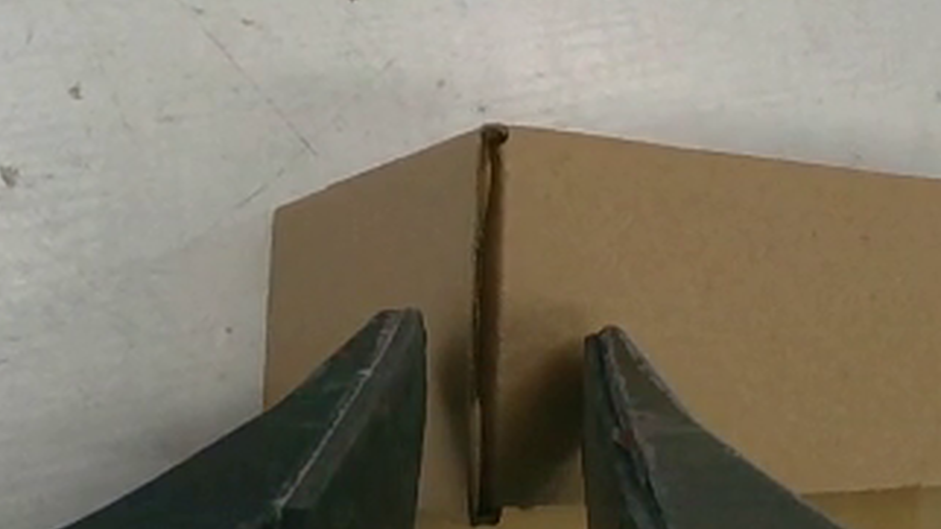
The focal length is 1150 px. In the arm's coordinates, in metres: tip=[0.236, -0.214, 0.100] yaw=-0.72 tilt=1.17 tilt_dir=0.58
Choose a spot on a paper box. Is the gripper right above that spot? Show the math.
Paper box: at (910, 346)
Where the gripper would land: (490, 348)
Gap right in the picture ≈ 0.078 m
Gap up in the picture ≈ 0.005 m
Picture right, in the arm's axes = (cos(yaw), sin(yaw)) = (cos(-0.72), sin(-0.72)) = (0.752, -0.659)
Picture up, in the arm's axes = (-sin(yaw), cos(yaw)) = (0.659, 0.752)
Move = gap right * picture right + gap up * picture up = 0.078 * (0.752, -0.659) + 0.005 * (0.659, 0.752) = (0.062, -0.048) m
Goal = tip + move = (0.236, -0.214) + (0.062, -0.048) = (0.298, -0.262) m
Distance to move = sqrt(0.062^2 + (-0.048)^2) = 0.078 m
Lined up (within 0.02 m)? 0.078 >= 0.02, so no
